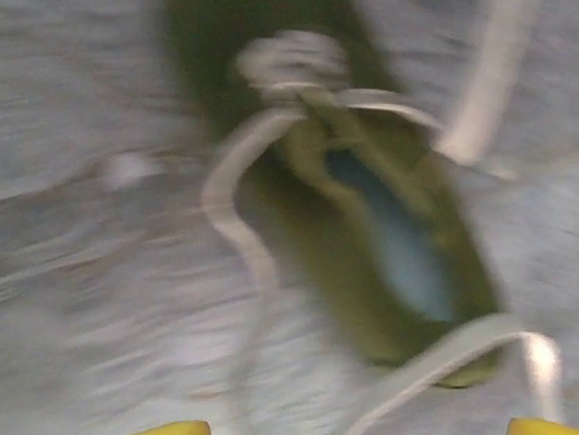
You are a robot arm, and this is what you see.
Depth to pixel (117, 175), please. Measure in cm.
27 centimetres

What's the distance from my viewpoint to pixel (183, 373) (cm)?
25 centimetres

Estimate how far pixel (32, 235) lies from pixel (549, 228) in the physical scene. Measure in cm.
26 centimetres

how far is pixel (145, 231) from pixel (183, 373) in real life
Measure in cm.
7 centimetres

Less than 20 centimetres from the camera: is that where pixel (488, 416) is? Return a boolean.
false

